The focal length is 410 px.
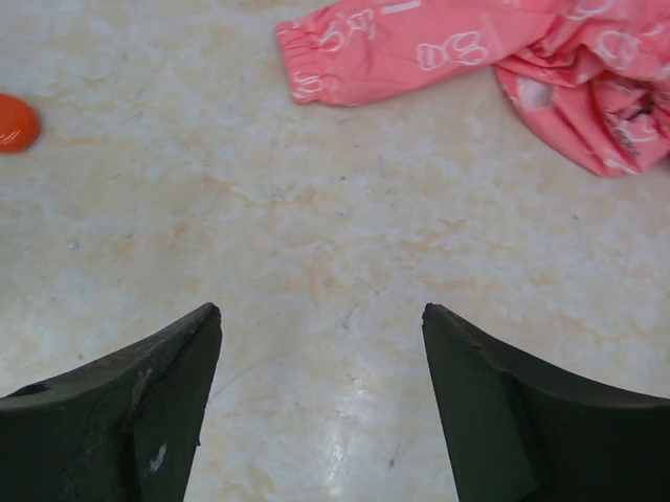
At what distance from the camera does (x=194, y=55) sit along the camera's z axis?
0.379 m

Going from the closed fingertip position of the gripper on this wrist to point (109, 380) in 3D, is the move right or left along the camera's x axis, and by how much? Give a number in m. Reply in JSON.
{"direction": "left", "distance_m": 0.039}

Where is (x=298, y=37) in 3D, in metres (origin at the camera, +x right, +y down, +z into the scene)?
(-0.033, -0.200, 0.376)

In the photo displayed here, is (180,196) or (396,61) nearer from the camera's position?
(180,196)

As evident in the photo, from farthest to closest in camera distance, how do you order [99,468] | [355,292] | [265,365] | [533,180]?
[533,180] > [355,292] > [265,365] > [99,468]

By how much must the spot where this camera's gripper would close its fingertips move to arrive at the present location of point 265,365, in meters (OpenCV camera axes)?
(-0.053, 0.071, 0.186)

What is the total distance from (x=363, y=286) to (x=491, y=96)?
0.241 metres

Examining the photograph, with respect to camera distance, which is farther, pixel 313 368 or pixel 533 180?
pixel 533 180

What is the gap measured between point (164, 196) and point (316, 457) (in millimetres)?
251

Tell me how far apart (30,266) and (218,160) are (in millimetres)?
172

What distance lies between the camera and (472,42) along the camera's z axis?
38.8 cm

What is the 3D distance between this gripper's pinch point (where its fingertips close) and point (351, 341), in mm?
208

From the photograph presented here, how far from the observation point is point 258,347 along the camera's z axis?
0.337 meters

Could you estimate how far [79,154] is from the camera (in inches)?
13.62

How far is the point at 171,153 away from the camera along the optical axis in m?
0.358

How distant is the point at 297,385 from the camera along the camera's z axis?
1.101 feet

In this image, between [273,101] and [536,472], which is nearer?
[536,472]

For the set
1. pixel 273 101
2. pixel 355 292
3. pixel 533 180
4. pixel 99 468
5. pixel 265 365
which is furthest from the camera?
pixel 533 180

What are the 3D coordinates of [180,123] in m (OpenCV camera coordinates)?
(-0.138, -0.117, 0.364)

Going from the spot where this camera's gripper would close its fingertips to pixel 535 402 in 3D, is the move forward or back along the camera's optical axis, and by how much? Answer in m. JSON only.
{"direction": "back", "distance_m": 0.079}

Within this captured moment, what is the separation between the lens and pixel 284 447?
1.065 feet

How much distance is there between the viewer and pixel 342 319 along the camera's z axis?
13.84 inches

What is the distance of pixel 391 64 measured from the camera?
0.379m

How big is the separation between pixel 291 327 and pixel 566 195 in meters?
0.303

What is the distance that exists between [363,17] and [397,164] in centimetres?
14.0

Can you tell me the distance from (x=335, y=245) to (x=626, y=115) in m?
0.306

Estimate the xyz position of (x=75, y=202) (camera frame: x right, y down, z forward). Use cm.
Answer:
(-21.5, -4.3, 33.8)
